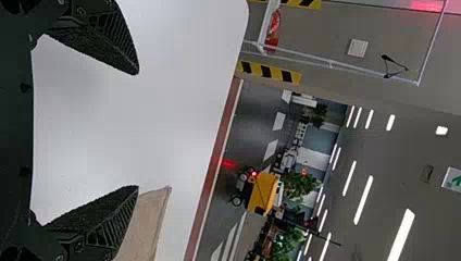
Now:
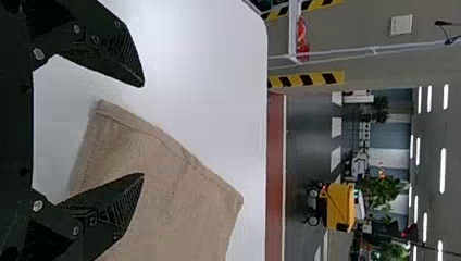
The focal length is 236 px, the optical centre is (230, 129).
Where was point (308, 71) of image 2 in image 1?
[270, 64]
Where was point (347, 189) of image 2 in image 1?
[273, 179]
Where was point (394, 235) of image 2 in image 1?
[298, 223]
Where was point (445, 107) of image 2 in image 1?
[366, 127]
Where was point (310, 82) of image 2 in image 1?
[269, 74]
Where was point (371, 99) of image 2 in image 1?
[314, 104]
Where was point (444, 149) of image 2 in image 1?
[355, 161]
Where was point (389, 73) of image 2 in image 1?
[337, 88]
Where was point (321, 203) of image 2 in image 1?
[247, 187]
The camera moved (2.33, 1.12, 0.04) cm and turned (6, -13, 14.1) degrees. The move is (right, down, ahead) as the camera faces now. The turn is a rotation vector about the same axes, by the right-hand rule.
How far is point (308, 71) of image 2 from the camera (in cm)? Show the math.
Same point in image 1: (270, 64)
Lens distortion: small
Corrected for the turn = (270, 64) rotated by (-6, 13, -14.1) degrees = (311, 72)
Parallax in x = 311 − 308 = 3 px, too small to triangulate
Depth by eye ≈ 201.4 cm
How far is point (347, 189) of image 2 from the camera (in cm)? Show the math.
Same point in image 1: (273, 179)
Lens distortion: small
Corrected for the turn = (273, 179) rotated by (-6, 13, -14.1) degrees = (349, 190)
Parallax in x = 349 − 347 = 2 px, too small to triangulate
Depth by eye ≈ 402.3 cm
